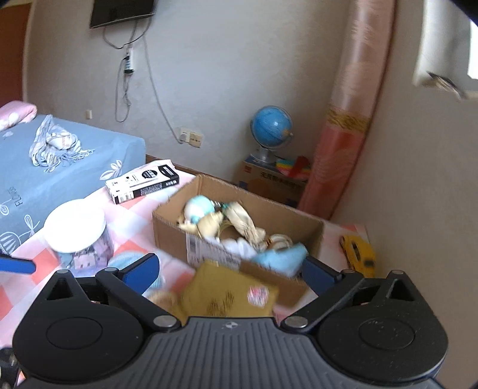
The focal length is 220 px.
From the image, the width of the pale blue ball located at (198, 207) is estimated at 5.1 centimetres.
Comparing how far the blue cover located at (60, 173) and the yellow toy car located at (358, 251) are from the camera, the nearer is the yellow toy car.
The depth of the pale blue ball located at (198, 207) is 34.6 centimetres.
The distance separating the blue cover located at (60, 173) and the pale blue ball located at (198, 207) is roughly 59.4 centimetres.
